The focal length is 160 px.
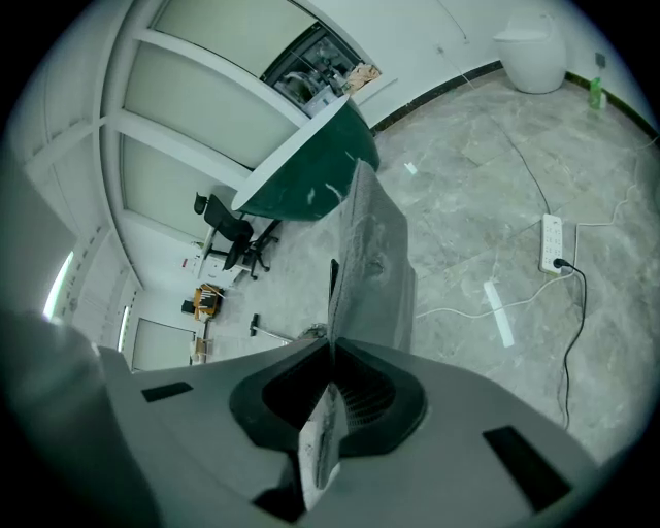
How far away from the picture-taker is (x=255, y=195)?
95.8cm

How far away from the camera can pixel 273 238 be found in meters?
1.858

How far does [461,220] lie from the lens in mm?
552

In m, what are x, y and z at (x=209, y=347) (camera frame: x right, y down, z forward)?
(-3.276, 2.254, 3.314)

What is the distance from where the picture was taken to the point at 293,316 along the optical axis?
1.161 metres

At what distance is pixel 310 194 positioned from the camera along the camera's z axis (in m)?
1.052

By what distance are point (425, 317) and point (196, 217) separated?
298.2 centimetres

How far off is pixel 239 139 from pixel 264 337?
205.2 centimetres

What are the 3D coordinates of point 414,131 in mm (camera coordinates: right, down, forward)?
(631, -1007, 891)

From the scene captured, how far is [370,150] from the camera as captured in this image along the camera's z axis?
0.901 metres

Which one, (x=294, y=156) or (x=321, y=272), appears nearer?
(x=294, y=156)

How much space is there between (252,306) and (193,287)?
3.090 meters

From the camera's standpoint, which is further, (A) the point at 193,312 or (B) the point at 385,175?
(A) the point at 193,312

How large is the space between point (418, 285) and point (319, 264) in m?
0.703

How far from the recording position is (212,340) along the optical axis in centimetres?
324.9

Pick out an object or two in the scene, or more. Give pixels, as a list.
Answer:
- grey bag (371, 258)

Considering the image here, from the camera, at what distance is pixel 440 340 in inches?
18.92

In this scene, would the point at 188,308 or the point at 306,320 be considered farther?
the point at 188,308
